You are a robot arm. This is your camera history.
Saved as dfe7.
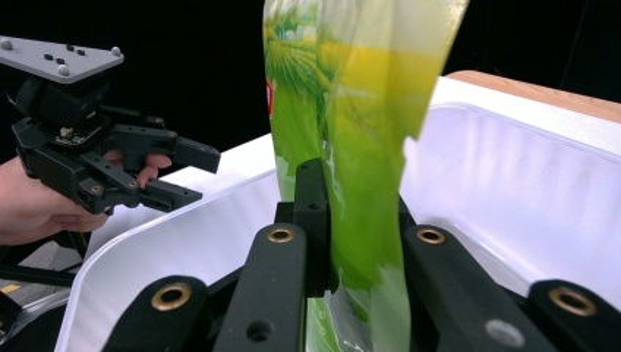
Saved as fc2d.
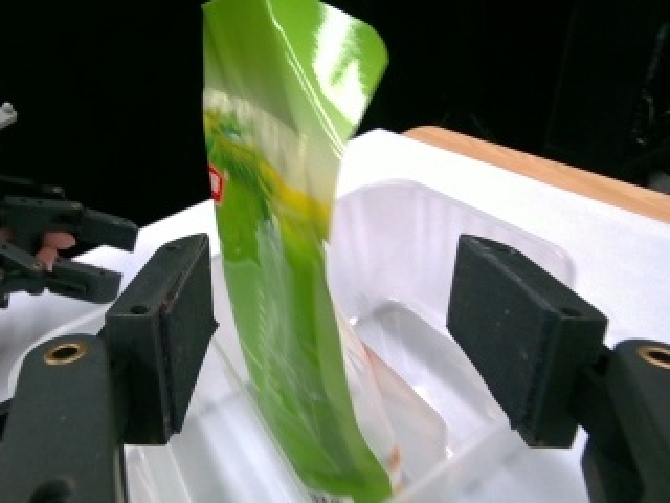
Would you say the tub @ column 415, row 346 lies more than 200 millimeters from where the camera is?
Yes
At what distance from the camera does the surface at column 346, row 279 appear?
301 millimeters
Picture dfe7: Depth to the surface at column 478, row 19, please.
1197 millimeters
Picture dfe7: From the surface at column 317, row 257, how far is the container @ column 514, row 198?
153 millimeters
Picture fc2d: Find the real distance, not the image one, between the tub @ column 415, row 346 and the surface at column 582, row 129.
1293 millimeters
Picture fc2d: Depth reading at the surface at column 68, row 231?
302 millimeters
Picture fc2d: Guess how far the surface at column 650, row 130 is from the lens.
1406 millimeters
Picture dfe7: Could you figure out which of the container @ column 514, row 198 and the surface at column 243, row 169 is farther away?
The surface at column 243, row 169
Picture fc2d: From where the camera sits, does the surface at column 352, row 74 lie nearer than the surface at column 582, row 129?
Yes
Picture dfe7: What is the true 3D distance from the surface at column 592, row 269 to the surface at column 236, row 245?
187 millimeters
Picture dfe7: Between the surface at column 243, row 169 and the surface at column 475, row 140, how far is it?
253 millimeters
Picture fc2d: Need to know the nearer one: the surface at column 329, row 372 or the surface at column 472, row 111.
The surface at column 329, row 372
